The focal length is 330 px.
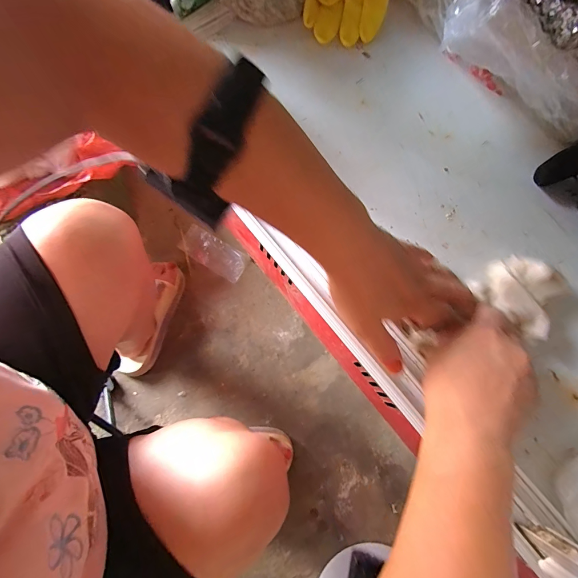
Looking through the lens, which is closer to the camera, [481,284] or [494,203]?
[481,284]

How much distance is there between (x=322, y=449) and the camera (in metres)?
0.683

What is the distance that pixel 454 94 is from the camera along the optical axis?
400 mm

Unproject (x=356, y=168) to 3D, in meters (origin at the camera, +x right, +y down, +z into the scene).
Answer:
(0.077, -0.138, 0.374)

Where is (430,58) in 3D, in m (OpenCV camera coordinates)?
(0.177, -0.288, 0.407)

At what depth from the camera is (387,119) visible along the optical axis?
15.37 inches

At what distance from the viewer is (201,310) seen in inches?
29.95

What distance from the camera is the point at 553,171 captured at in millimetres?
364

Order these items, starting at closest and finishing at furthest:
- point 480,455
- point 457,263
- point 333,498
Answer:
point 480,455 → point 457,263 → point 333,498

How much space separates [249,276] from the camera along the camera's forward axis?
2.549 ft

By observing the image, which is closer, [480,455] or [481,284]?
[480,455]

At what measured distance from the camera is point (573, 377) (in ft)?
1.092

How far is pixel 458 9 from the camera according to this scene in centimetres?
32.8

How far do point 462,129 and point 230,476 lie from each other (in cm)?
45.3

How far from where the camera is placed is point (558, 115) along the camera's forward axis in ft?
1.157

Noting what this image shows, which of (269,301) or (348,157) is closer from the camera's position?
(348,157)

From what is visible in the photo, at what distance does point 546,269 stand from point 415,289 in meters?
0.159

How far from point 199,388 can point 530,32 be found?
764 millimetres

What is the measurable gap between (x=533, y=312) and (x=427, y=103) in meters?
0.270

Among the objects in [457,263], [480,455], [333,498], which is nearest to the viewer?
[480,455]

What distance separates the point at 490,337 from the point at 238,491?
0.805ft

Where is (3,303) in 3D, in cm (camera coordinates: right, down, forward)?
(-34.6, 1.8, 39.4)

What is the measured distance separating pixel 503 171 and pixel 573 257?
0.400ft
